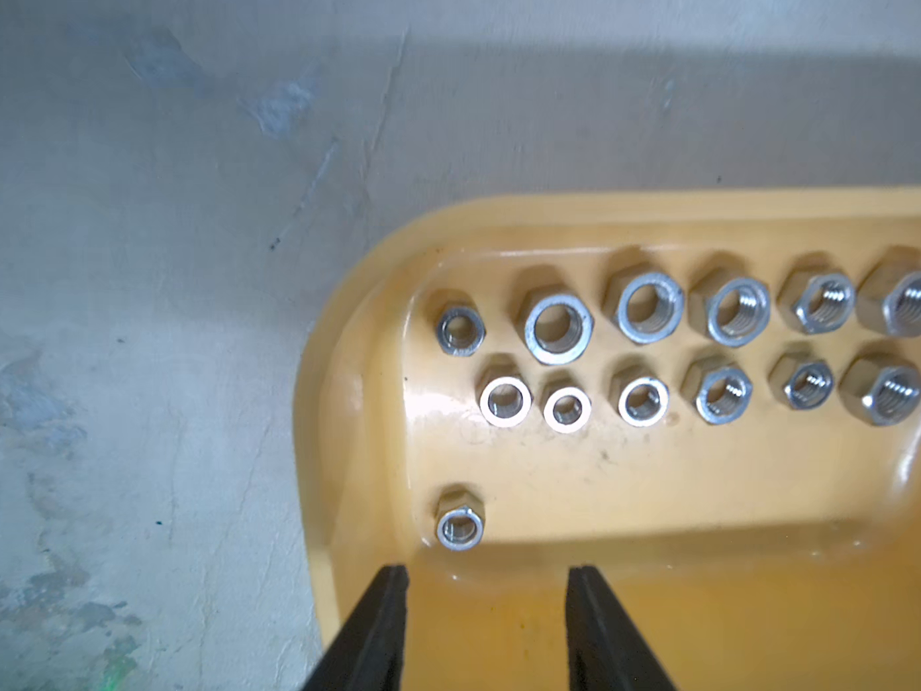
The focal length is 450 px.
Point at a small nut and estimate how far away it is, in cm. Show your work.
Position in the image: (646, 326)
Edge pixels: (615, 273), (673, 331)
Size in pixels = sqrt((673 - 615)^2 + (331 - 273)^2) = 82 px
Real size ≈ 2.8 cm
Distance from the camera = focal length * real size / size in pixels = 450 * 2.8 / 82 = 15.4 cm
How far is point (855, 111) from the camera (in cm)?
15.0
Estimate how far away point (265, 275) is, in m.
0.150
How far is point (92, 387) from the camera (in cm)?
15.6
